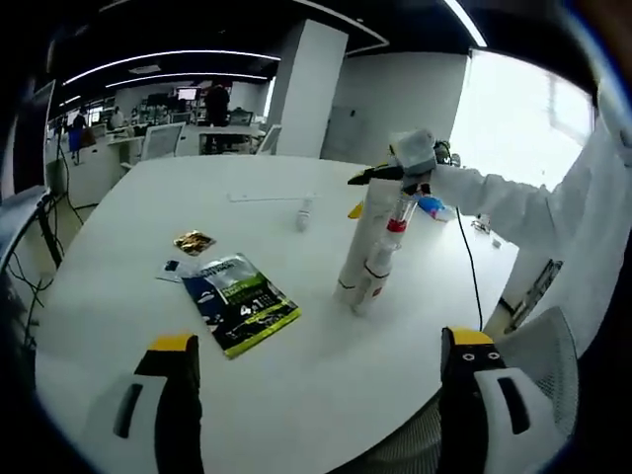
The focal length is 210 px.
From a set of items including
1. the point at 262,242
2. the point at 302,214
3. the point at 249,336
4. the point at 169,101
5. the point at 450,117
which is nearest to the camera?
the point at 249,336

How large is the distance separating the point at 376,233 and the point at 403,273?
0.201 m

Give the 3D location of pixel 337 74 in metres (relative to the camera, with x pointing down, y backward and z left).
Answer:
(-2.414, -2.422, -0.262)

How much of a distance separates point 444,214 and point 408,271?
51.7cm

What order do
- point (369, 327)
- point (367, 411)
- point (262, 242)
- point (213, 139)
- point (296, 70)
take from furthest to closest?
1. point (213, 139)
2. point (296, 70)
3. point (262, 242)
4. point (369, 327)
5. point (367, 411)

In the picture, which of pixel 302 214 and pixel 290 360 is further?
pixel 302 214

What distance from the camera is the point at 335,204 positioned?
63.1 cm

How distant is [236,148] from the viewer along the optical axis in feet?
9.859

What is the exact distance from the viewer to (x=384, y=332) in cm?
26.7

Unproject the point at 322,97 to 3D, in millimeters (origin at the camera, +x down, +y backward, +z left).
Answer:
(-2038, -2574, -40)

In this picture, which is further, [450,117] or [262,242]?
[450,117]

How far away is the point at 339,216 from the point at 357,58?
13.420 feet

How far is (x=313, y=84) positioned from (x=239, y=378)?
10.553 feet

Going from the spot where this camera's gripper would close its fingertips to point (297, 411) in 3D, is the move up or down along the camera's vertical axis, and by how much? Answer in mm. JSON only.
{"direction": "down", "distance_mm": 127}

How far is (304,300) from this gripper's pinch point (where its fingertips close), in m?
0.176

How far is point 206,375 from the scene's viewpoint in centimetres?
16.2

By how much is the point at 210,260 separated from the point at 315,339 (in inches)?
8.38

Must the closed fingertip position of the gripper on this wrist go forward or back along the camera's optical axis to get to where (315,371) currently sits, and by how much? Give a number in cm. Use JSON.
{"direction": "forward", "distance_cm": 7.7}

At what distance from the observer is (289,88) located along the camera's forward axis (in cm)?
231.6

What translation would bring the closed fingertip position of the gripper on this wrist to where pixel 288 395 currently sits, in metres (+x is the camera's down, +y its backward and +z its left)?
(0.116, -0.045, 0.030)

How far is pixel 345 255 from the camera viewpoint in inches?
16.26

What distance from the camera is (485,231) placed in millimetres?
847

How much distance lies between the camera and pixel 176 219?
387mm

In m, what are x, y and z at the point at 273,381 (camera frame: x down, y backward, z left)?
(0.156, -0.180, 0.050)

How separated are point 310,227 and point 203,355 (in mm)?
354

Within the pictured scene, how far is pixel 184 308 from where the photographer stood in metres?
0.224

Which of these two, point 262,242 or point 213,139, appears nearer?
point 262,242
